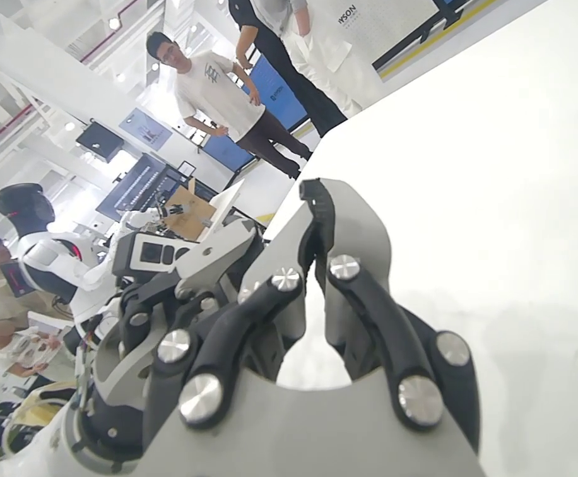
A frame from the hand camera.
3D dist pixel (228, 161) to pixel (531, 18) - 471.1 cm
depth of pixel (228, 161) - 471.7 cm
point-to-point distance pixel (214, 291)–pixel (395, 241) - 19.3 cm
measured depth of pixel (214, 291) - 18.2 cm
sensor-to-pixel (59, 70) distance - 400.6 cm
